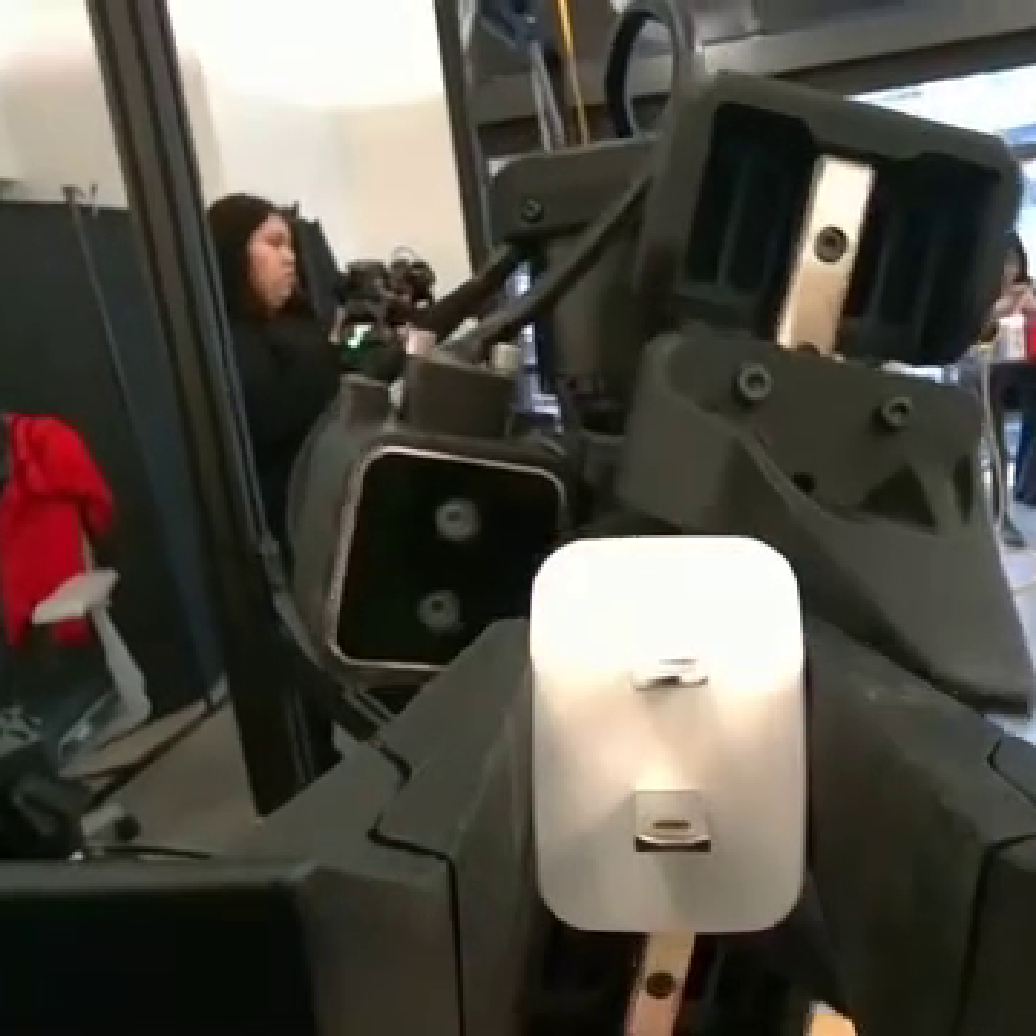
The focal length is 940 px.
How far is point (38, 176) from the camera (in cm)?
327.3
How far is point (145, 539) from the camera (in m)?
3.079
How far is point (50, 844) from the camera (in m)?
0.714
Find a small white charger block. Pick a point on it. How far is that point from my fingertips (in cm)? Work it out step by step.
Where the fingertips would meet: pixel (675, 670), depth ≈ 10.9 cm
Small white charger block: pixel (669, 657), depth ≈ 9.5 cm
Forward = object depth - fingertip depth = 9.5 - 10.9 = -1.4 cm
Right of the fingertips ≈ -0.2 cm
Down from the fingertips ≈ -0.4 cm
Total distance = sqrt(forward^2 + right^2 + down^2) = sqrt((-1.4)^2 + (-0.2)^2 + (-0.4)^2) = 1.5 cm
